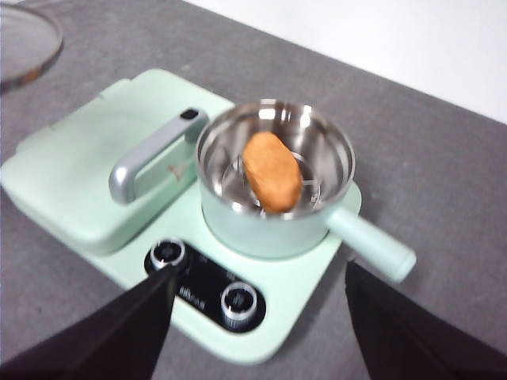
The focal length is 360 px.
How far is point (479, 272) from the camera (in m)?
0.44
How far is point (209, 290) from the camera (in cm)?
34.5
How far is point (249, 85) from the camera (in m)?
0.65
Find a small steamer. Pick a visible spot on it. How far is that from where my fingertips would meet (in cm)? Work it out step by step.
Where the fingertips would meet: at (262, 274), depth ≈ 12.3 cm
Small steamer: at (261, 233), depth ≈ 32.6 cm
Ahead = object depth - fingertip depth = 32.6 - 12.3 = 20.3 cm
Right of the fingertips ≈ 0.1 cm
Down from the fingertips ≈ 1.2 cm
Distance = √(ahead² + right² + down²) = √(20.3² + 0.1² + 1.2²) = 20.3 cm
